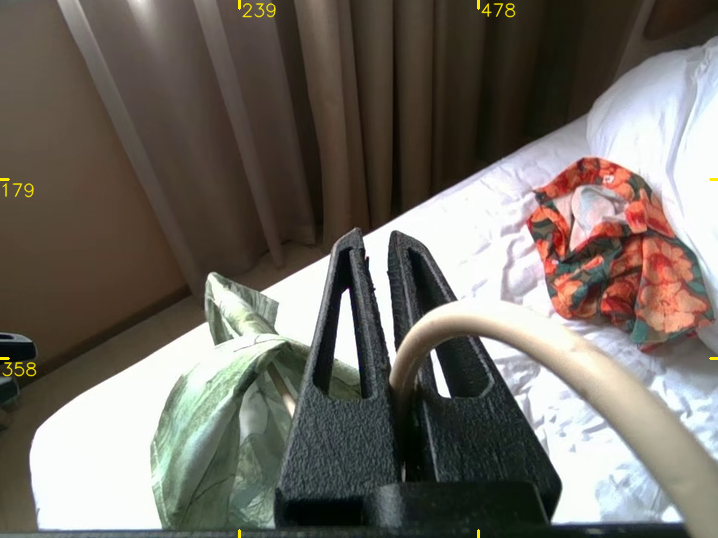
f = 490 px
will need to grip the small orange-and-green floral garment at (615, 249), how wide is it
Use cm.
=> 25.4 centimetres
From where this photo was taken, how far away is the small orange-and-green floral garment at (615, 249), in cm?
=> 85.9 centimetres
